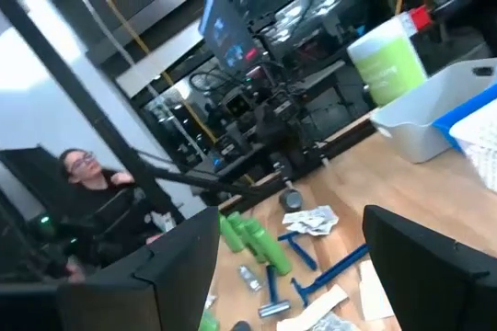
In the gripper's own frame, what is the left/right and up/down move toward the green bottle seen at (275, 256)?
A: 0.000m left, 0.224m up B: 0.000m left, 0.224m down
=> B
how far is the green bottle seen at (275, 256) in front of gripper along the direction its pointing
A: 0.268m B: 0.491m
=> A
